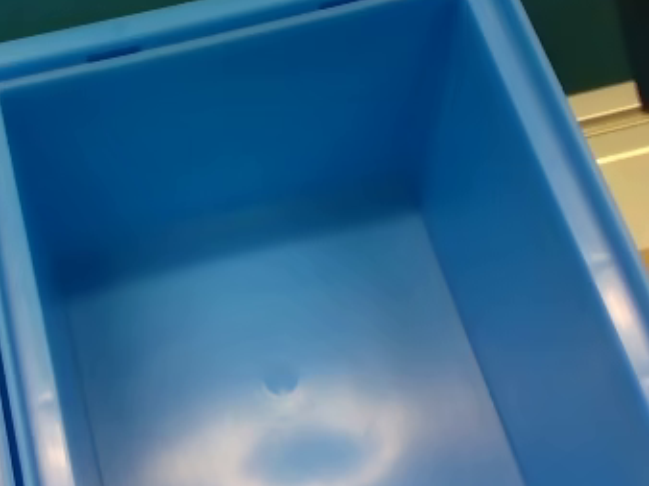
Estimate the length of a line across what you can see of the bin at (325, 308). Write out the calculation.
Actual size ~ 15.1 cm
Edges: (1, 348), (630, 244)
Apparent size = sqrt((630 - 1)**2 + (348 - 244)**2) = 638 px
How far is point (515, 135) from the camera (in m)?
0.312
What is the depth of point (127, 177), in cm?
37.5
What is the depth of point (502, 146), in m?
0.324
